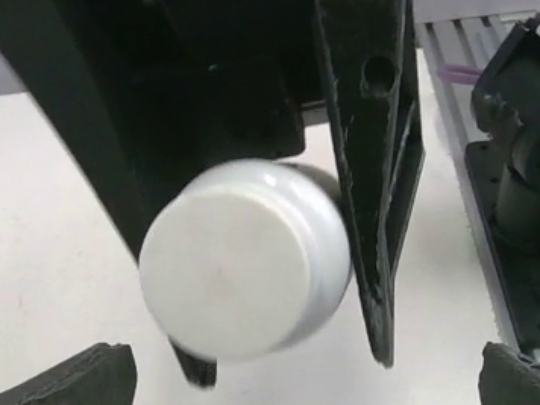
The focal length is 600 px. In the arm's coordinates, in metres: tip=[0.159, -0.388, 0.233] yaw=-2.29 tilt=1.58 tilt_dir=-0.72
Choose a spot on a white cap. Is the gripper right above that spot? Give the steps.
White cap: pixel (246, 269)
Spot straight below the gripper: (302, 358)
Error right in the picture: about -0.009 m
Error up in the picture: about 0.004 m
Picture right, in the arm's axes = (cos(yaw), sin(yaw)) = (cos(-2.29), sin(-2.29)) = (-0.659, -0.752)
Picture up, in the arm's axes = (-sin(yaw), cos(yaw)) = (0.752, -0.659)
Move = error right * picture right + error up * picture up = -0.009 * (-0.659, -0.752) + 0.004 * (0.752, -0.659) = (0.009, 0.004) m
Target = tip + move = (0.159, -0.388) + (0.009, 0.004) = (0.168, -0.384) m
Length of the move = sqrt(0.009^2 + 0.004^2) = 0.010 m
Lined up (within 0.02 m)? 0.010 < 0.02, so yes
